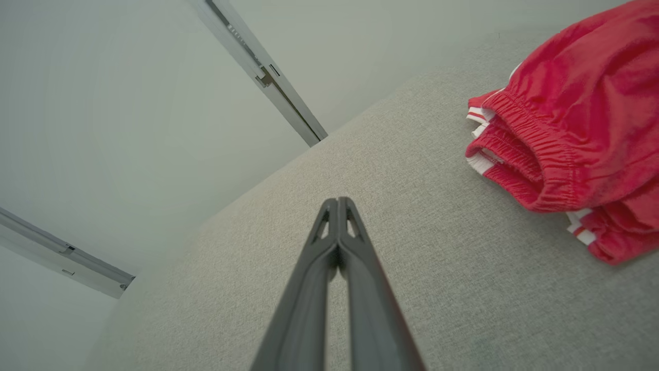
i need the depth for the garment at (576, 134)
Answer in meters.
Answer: 0.159
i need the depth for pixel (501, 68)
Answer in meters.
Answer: 0.327
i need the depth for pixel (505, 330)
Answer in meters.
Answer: 0.162
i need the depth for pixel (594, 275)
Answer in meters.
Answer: 0.151
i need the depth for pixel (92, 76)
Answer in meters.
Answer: 0.627
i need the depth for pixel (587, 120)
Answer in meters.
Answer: 0.153
